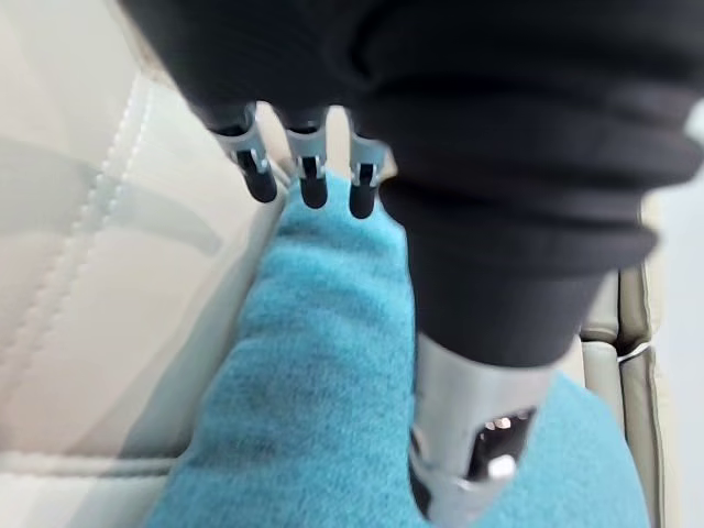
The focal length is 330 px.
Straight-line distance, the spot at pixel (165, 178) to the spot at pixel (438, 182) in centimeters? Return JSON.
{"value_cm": 12.3}
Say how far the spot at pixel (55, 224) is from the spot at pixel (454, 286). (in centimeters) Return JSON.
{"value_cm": 12.4}
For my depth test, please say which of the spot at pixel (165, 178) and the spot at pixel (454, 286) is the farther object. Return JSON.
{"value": "spot at pixel (165, 178)"}
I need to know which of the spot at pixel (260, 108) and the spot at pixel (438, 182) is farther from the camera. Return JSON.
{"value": "spot at pixel (260, 108)"}
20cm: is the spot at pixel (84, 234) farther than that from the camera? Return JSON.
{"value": false}
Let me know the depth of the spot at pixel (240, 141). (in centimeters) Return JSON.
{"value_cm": 11.5}
